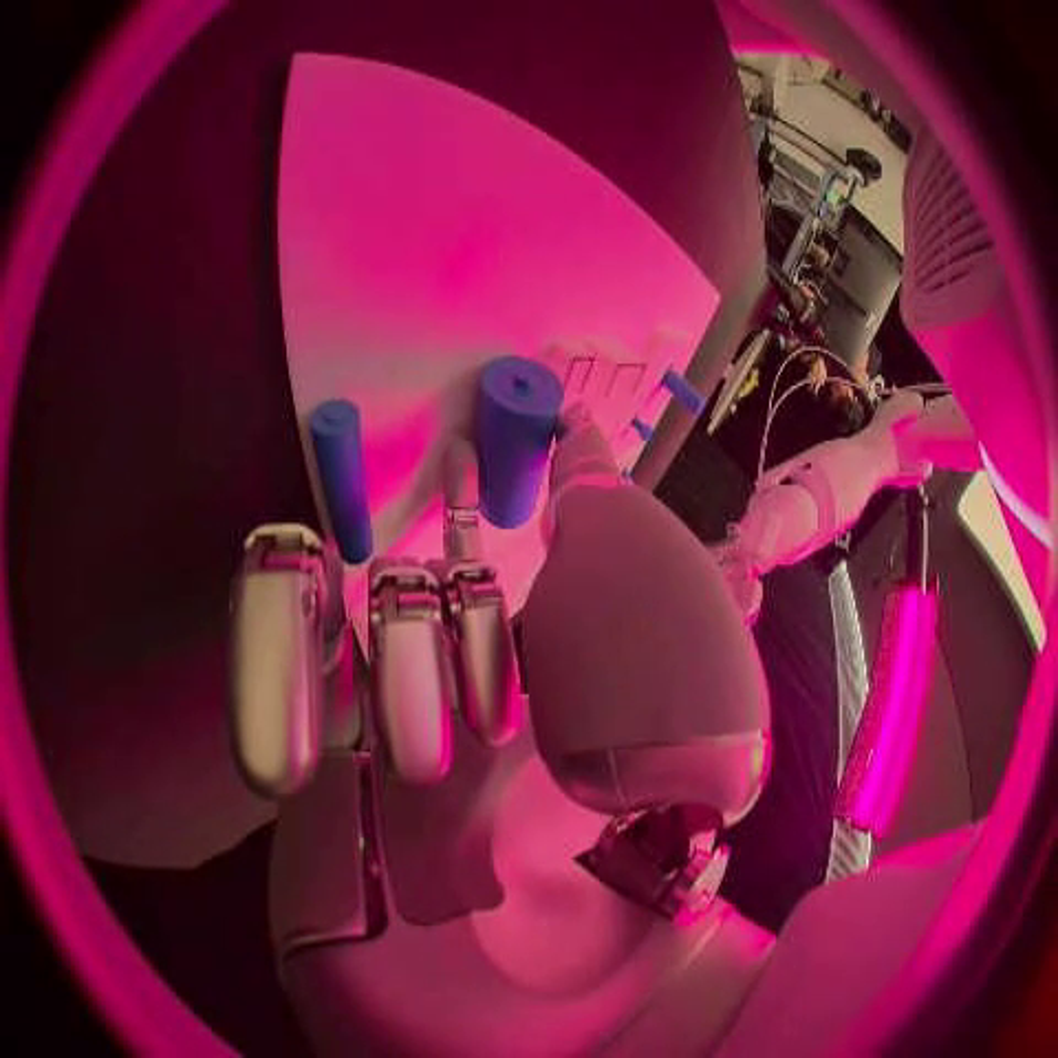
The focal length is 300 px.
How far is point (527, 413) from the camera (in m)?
0.10
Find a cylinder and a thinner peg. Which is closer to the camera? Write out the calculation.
Cylinder: at (516, 435), depth: about 10.7 cm
Thinner peg: at (340, 474), depth: about 7.6 cm
Compare the depths: 7.6 < 10.7
Closer to the camera: thinner peg
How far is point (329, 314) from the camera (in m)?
0.06
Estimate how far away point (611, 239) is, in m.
0.11
